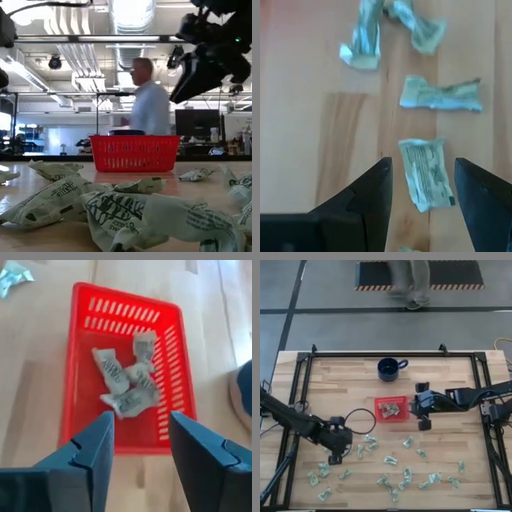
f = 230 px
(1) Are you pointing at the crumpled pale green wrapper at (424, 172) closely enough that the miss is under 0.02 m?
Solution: nope
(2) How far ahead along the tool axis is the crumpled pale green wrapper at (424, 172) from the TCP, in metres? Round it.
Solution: about 0.05 m
